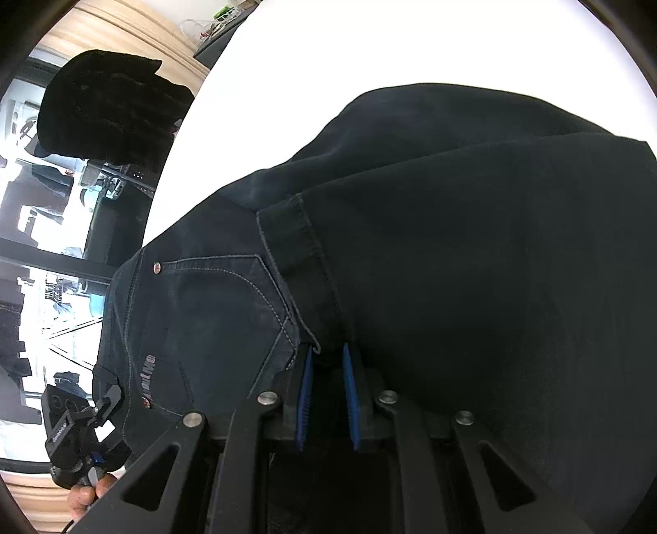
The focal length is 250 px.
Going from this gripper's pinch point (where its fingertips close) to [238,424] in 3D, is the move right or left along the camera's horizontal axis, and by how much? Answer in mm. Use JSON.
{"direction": "left", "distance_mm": 29}

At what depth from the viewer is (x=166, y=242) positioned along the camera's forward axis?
186 millimetres

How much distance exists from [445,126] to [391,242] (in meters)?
0.088

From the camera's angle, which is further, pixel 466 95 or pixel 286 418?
pixel 466 95

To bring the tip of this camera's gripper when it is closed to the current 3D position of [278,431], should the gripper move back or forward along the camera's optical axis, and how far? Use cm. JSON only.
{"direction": "back", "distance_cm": 6.1}

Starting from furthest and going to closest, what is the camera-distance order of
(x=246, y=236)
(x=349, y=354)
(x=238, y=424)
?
(x=246, y=236) → (x=349, y=354) → (x=238, y=424)

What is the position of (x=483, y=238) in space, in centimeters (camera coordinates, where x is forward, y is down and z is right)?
(11.2, -2.3, 7.6)

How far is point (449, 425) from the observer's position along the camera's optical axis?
0.067 m

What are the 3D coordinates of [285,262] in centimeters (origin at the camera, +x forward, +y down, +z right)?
(13.0, -1.1, -2.4)

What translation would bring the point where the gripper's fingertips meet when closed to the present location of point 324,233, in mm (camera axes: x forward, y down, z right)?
(1, -62, -6)

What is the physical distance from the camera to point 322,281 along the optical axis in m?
0.127

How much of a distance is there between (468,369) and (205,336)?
0.572ft

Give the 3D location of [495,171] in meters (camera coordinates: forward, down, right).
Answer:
(0.114, -0.063, 0.091)

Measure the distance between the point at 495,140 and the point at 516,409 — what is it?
0.154 m

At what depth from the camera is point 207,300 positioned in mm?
177

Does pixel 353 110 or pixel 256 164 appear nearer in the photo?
pixel 353 110

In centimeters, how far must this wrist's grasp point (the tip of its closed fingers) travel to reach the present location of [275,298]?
5.2

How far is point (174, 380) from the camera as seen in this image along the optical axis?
0.179 m

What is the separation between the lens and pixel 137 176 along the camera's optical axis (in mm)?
1001

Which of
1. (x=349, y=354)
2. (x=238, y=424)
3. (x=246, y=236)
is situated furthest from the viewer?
(x=246, y=236)

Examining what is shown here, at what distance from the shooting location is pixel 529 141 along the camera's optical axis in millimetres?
108

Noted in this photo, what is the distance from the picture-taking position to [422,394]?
10.7cm

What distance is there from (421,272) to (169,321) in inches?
7.98

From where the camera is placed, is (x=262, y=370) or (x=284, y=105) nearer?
(x=262, y=370)

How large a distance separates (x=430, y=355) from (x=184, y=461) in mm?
107

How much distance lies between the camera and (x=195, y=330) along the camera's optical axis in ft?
0.584

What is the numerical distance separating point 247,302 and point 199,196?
0.180 meters
